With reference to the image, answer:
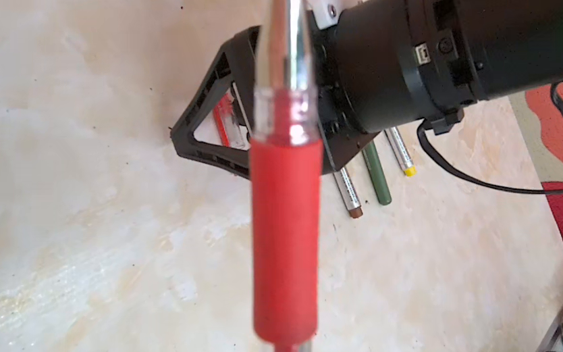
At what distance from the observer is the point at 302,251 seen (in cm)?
6.8

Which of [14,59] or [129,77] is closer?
[14,59]

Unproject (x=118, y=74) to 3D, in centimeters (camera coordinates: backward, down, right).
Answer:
(-26.6, -5.5, -9.5)

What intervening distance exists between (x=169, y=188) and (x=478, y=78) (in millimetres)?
174

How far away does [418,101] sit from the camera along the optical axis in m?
0.194

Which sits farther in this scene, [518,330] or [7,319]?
[518,330]

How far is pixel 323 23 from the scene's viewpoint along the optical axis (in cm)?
21.0

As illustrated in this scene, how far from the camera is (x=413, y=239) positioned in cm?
40.0

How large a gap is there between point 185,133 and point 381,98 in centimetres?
11.0

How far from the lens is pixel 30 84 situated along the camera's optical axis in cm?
23.5

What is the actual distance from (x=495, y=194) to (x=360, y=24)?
0.381 m

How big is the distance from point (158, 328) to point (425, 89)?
0.579 ft

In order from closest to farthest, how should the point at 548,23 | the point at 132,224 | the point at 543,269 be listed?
the point at 548,23
the point at 132,224
the point at 543,269

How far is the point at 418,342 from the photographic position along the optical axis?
14.65 inches

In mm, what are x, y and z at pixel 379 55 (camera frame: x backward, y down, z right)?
(-193, -48, 41)

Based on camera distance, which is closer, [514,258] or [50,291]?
[50,291]

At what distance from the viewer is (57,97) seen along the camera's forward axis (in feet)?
0.791

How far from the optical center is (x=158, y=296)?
9.75 inches

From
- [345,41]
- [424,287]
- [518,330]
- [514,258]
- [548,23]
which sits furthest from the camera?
[514,258]

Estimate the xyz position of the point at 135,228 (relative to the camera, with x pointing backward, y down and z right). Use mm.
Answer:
(-249, 27, -81)

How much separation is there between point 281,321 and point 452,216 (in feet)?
1.356

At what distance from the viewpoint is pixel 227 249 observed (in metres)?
0.282

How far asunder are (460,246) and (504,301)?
86 mm
